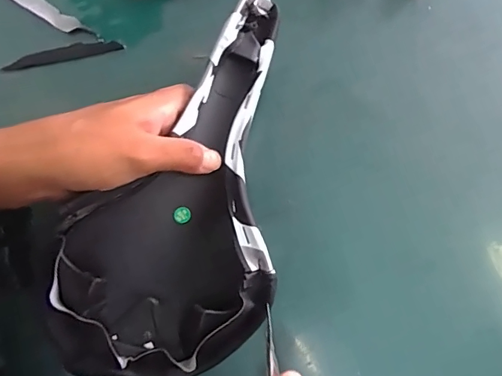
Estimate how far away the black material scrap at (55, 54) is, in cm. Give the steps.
Endpoints: (1, 69), (121, 44)
True span ≈ 9.9 cm
Span in the image = √((121 - 1)² + (69 - 44)²) = 123 px
Focal length ≈ 430 px
Depth = focal length · true span / span in the image = 430 · 9.9 / 123 = 34.6 cm
